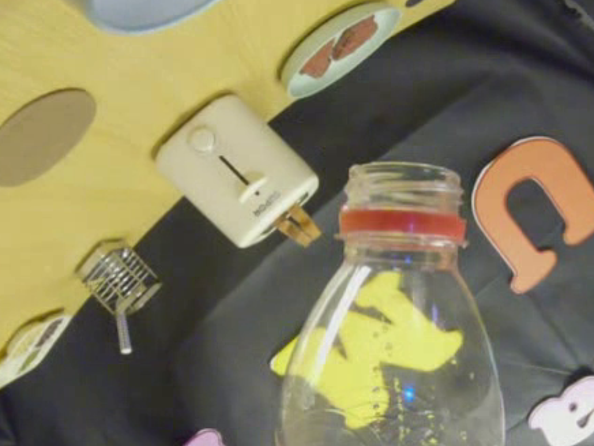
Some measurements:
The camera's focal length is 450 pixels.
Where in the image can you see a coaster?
column 41, row 137
